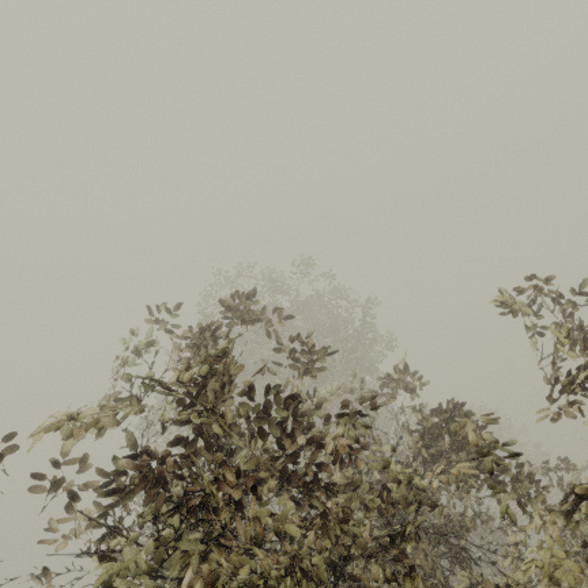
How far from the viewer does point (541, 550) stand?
138 inches

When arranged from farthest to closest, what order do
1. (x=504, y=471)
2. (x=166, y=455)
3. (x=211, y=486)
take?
1. (x=504, y=471)
2. (x=166, y=455)
3. (x=211, y=486)

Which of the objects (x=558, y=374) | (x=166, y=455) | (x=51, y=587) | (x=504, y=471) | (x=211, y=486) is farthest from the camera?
(x=504, y=471)

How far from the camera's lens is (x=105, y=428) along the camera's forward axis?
108 inches

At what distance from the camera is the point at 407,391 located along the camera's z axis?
21.0ft

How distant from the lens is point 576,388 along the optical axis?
3415 millimetres

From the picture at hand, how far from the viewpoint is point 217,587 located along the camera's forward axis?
204 centimetres

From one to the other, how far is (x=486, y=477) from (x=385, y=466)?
8.23 ft

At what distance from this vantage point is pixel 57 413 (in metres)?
2.77

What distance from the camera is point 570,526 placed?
3402 mm

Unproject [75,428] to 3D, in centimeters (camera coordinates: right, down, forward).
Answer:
(-123, 78, 262)

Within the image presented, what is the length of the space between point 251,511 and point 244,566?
0.95 m

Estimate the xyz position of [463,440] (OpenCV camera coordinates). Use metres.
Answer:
(2.19, 1.91, 5.35)

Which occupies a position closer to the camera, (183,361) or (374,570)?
(374,570)

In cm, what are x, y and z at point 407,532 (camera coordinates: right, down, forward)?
(88, 185, 321)

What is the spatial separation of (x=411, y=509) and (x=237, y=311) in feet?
9.70

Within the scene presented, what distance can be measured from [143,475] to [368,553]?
1923mm

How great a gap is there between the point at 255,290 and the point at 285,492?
7.81ft

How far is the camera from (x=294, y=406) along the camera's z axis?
10.8 feet

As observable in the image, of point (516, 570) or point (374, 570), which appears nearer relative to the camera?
point (374, 570)

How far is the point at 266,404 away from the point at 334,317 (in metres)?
15.5

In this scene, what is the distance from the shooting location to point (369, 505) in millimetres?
4329

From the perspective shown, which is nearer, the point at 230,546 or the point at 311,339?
the point at 230,546
